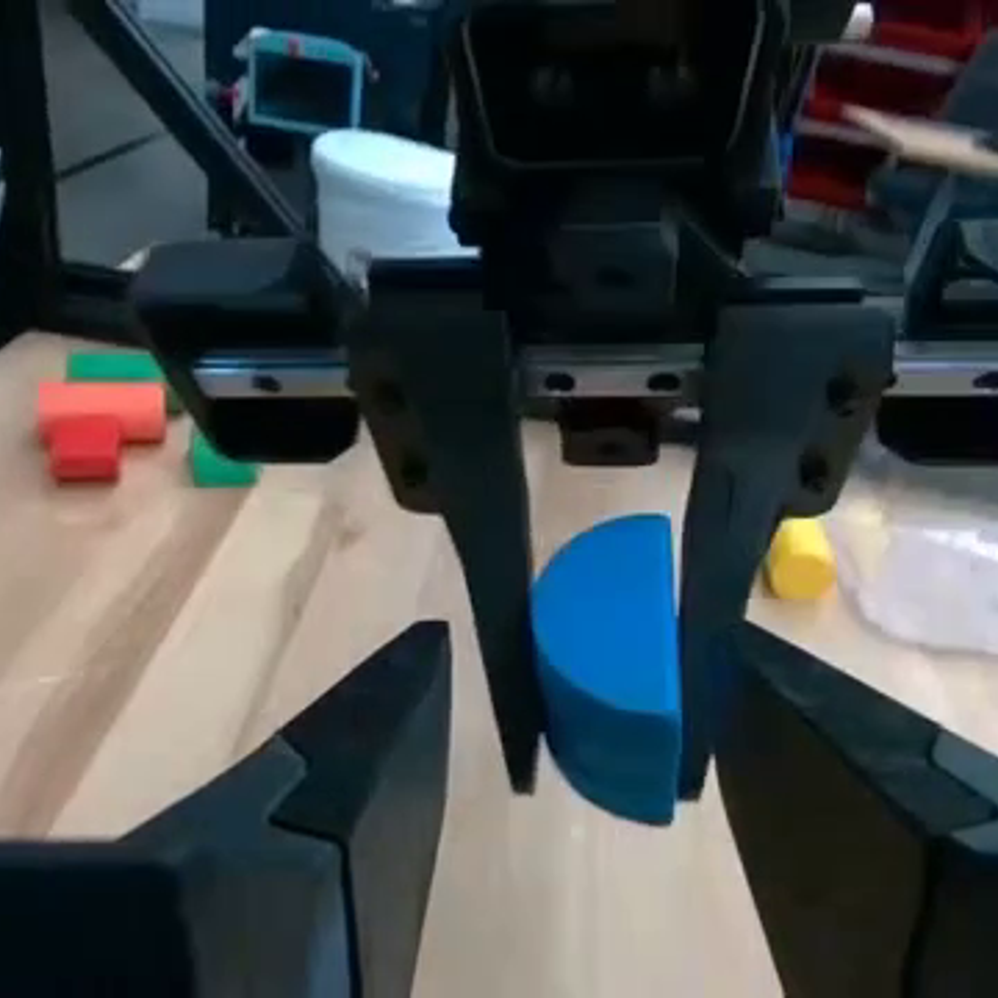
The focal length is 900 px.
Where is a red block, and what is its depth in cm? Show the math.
Position in the image: (84, 433)
Edge pixels: (48, 449), (120, 449)
Size in pixels = 120 − 48 = 72 px
Real size ≈ 3.2 cm
Depth = focal length × real size ÷ size in pixels = 900 × 3.2 ÷ 72 = 40.0 cm
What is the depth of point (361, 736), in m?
0.074
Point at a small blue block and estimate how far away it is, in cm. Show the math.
Position in the image: (602, 591)
Edge pixels: (540, 672), (678, 668)
Size in pixels = √((678 − 540)² + (672 − 668)²) = 138 px
Real size ≈ 2.0 cm
Depth = focal length × real size ÷ size in pixels = 900 × 2.0 ÷ 138 = 13.0 cm
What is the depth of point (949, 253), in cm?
15.8
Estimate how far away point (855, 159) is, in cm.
333.6
